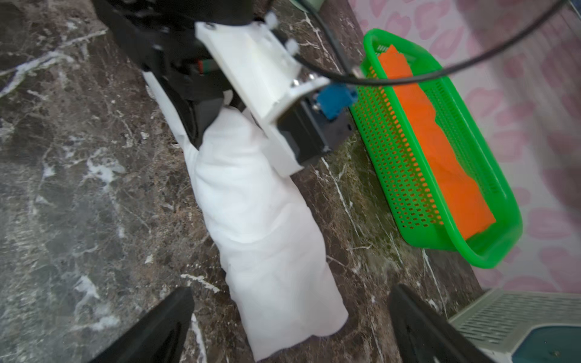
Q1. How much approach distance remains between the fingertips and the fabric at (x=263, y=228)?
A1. In the gripper's forward direction, the gap from the tips to the fabric at (x=263, y=228) measures 7.0 cm.

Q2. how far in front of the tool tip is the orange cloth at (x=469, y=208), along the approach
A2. Measured along the approach axis, the fingertips are short of the orange cloth at (x=469, y=208) by 19.6 cm.

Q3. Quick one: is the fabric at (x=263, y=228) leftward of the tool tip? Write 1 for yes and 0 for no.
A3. 1

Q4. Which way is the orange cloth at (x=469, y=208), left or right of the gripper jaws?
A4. Relative to my fingers, the orange cloth at (x=469, y=208) is on my right.

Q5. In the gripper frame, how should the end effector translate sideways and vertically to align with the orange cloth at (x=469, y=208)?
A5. To center the orange cloth at (x=469, y=208) on the tool axis, the gripper moves 26.9 cm right and 8.2 cm down.

